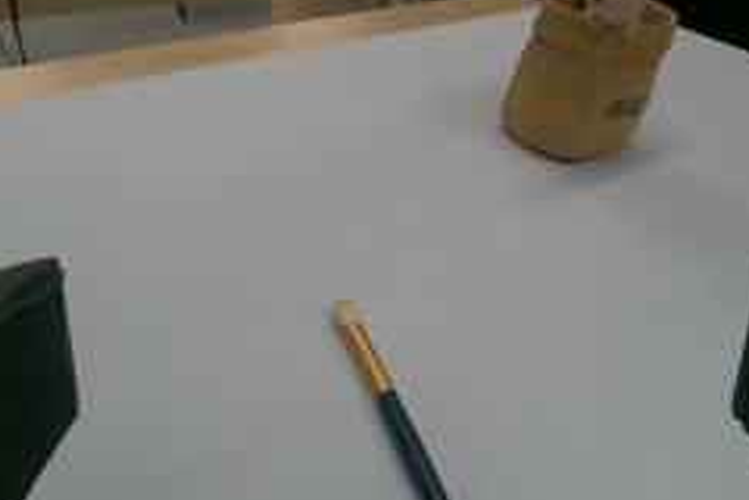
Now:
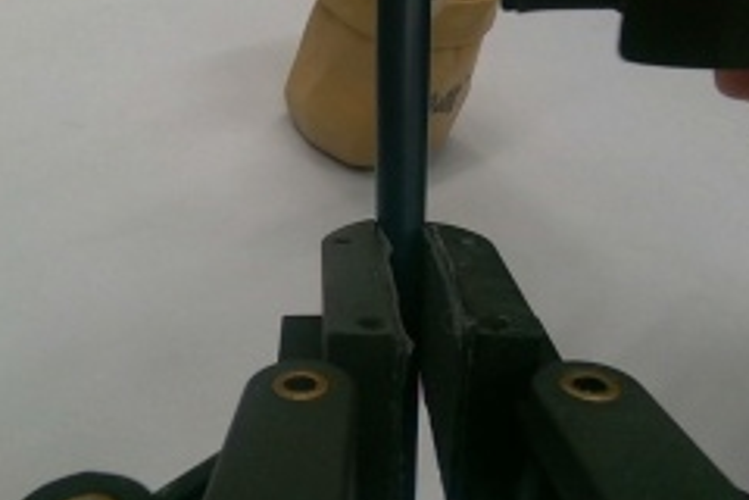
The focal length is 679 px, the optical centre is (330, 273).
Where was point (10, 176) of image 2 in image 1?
[316, 161]
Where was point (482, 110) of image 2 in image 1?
[656, 125]
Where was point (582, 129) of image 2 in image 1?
[746, 138]
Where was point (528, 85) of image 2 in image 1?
[694, 107]
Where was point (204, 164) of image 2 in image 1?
[447, 156]
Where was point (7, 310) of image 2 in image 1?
[338, 237]
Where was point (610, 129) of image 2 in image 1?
out of view
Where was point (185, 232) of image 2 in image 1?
[445, 197]
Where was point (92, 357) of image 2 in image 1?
[401, 265]
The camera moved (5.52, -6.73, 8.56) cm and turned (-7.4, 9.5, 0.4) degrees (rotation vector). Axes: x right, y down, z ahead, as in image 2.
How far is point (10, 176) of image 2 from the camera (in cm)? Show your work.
Match in image 1: (316, 161)
Lens distortion: small
With the camera's turn undone = (316, 161) rotated by (7.4, -9.5, -0.4) degrees = (198, 66)
Parallax in x = 198 - 10 = 188 px
Pixels from centre = 198 - 330 = -132 px
Depth = (focal length * move right - pixels from centre * move ahead) / parallax = (679 * 5.52 - (-132) * 8.56) / 188 = (3748.08 - (-1129.92)) / 188 = 4878 / 188 = 25.9 cm
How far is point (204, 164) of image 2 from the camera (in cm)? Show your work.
Match in image 1: (447, 156)
Lens distortion: small
With the camera's turn undone = (447, 156) rotated by (7.4, -9.5, -0.4) degrees = (334, 65)
Parallax in x = 334 - 204 = 130 px
Pixels from centre = 334 - 330 = 4 px
Depth = (focal length * move right - pixels from centre * move ahead) / parallax = (679 * 5.52 - 4 * 8.56) / 130 = (3748.08 - 34.24) / 130 = 3713.84 / 130 = 28.6 cm
